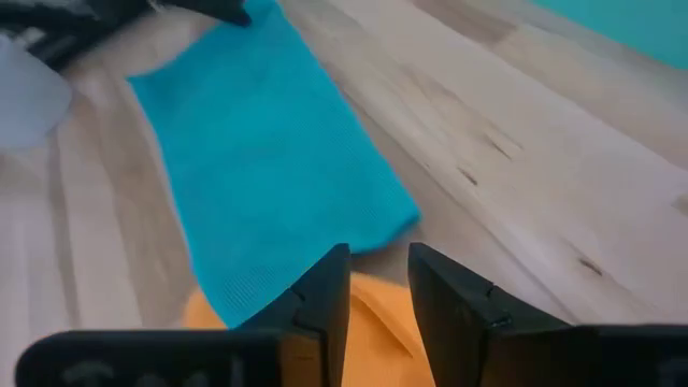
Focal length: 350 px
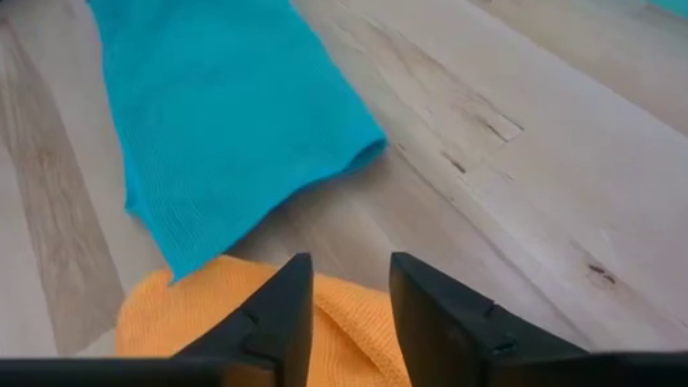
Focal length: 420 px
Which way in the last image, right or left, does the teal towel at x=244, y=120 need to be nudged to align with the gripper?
Right.
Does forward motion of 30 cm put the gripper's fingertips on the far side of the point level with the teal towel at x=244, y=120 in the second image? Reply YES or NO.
YES.
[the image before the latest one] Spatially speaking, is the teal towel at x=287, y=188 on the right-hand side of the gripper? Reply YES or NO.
NO.
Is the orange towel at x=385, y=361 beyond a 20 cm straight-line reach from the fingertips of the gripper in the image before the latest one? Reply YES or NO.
NO.
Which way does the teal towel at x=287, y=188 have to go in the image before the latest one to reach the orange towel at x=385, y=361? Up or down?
Down.
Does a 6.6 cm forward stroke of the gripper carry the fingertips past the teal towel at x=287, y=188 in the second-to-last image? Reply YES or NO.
NO.
